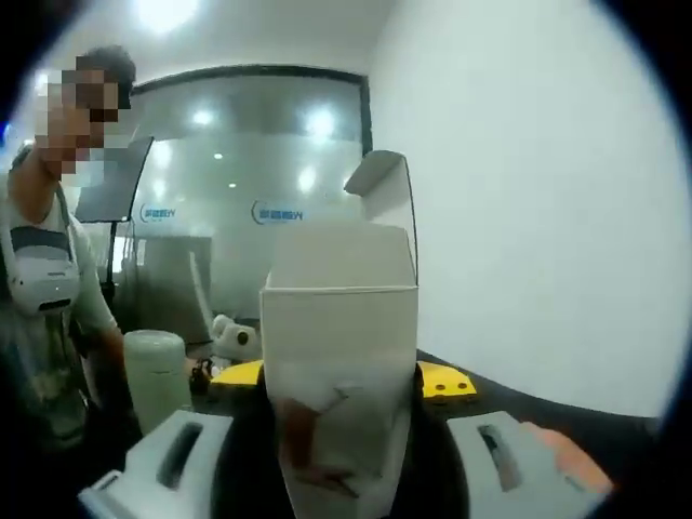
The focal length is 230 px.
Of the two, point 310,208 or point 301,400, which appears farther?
point 310,208

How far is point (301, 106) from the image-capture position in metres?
1.076

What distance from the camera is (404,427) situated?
0.089 metres

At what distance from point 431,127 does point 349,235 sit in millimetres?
724

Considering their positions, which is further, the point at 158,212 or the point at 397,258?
the point at 158,212

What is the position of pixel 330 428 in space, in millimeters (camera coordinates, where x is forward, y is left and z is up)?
(83, 6, -77)

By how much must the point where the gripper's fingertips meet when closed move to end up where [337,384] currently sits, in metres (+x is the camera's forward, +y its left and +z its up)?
(-0.042, 0.014, 0.003)

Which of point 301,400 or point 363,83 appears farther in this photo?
point 363,83

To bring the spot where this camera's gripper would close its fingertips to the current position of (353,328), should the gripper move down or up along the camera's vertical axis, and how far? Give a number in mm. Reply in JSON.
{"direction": "up", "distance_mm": 28}

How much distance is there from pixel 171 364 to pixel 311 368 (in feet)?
0.418

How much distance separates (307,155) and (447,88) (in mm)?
750

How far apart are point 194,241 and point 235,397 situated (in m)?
1.067

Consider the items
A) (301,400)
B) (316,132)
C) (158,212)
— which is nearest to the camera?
(301,400)

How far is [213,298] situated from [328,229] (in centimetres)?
101.3

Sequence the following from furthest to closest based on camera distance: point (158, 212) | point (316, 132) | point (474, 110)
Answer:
point (316, 132), point (158, 212), point (474, 110)

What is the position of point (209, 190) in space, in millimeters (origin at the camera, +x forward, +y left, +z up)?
(930, 649, 329)

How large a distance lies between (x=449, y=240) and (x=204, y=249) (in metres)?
0.982

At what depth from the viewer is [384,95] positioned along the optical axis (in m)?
0.950

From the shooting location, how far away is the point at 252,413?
0.062 m

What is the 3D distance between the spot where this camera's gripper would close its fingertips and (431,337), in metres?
0.585

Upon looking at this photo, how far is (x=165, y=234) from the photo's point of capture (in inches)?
33.73

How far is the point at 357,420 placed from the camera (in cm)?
8.5

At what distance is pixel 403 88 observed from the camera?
75.8 centimetres

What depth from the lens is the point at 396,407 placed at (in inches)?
3.52

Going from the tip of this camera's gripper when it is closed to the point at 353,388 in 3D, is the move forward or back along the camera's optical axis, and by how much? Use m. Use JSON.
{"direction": "back", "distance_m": 0.041}

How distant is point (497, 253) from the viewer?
0.412 metres

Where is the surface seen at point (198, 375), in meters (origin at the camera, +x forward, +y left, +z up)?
(0.347, 0.292, -0.234)
